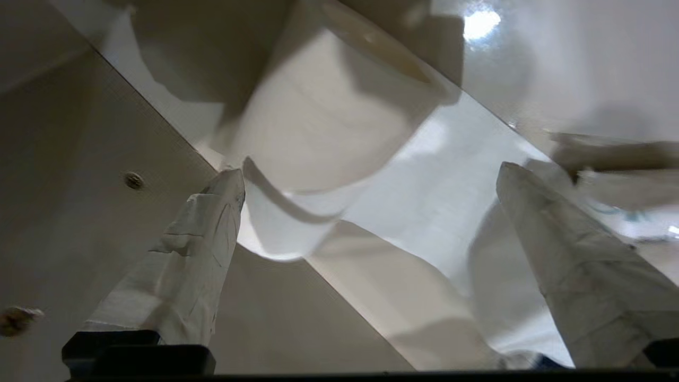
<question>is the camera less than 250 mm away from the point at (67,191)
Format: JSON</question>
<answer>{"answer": true}</answer>
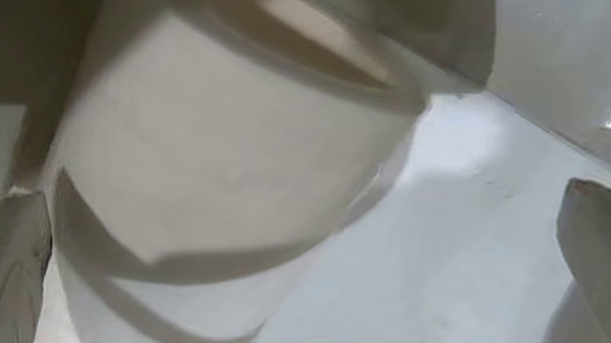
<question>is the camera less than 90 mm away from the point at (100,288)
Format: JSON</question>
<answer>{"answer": false}</answer>
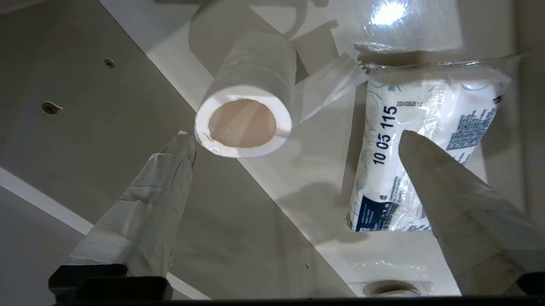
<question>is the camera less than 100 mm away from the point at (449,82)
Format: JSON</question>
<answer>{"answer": false}</answer>
